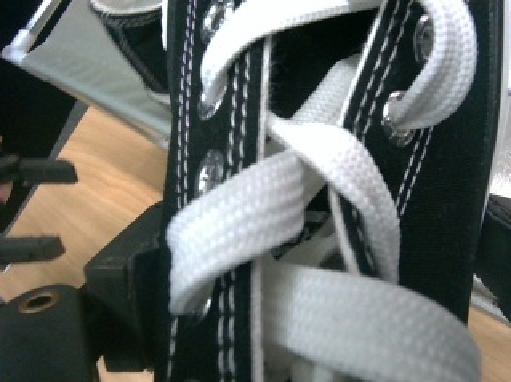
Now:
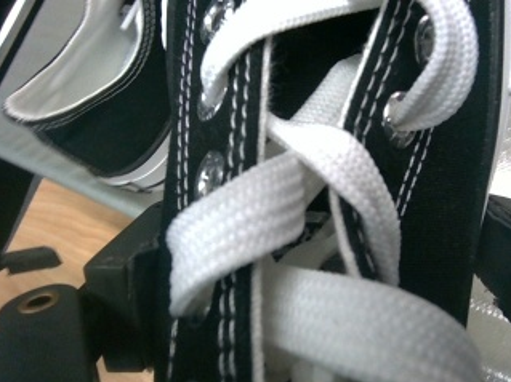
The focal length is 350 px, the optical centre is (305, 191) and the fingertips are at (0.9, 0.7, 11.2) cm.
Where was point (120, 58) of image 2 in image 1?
out of view
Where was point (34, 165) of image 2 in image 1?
[87, 89]
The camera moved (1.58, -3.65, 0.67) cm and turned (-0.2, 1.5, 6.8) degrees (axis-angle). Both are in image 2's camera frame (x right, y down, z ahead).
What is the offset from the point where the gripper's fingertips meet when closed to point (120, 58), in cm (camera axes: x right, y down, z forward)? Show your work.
Match in image 1: out of view, so can't triangulate
Depth ≈ 19.6 cm
Right of the camera ≈ -10.4 cm
Down from the camera ≈ -7.6 cm
From the fingertips = (right, down, depth) - fingertips = (-10.4, -7.6, 19.6) - (0.9, 0.7, 11.2) = (-11.3, -8.3, 8.4) cm
Would the fingertips close on that exact spot? no
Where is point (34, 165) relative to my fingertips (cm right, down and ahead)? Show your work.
Match in image 1: (87, 89)
Lens distortion: small
Without the rotation = (87, 89) rotated by (0.2, -1.5, -6.8) degrees = (63, 113)
Shift in y = 113 - 165 = -52 px
Pixels from centre = 113 - 191 = -78 px
Depth = (focal length · move down - pixels from centre · move ahead) / shift = (350 · (-3.65) - (-78) · 0.67) / (-52) = (-1277.5 - (-52.26)) / (-52) = -1225.24 / (-52) = 23.6 cm
Right of the camera ≈ -18.5 cm
Down from the camera ≈ -1.8 cm
From the fingertips = (right, down, depth) - fingertips = (-18.5, -1.8, 23.6) - (0.9, 0.7, 11.2) = (-19.4, -2.5, 12.4) cm
Would the fingertips close on that exact spot? no
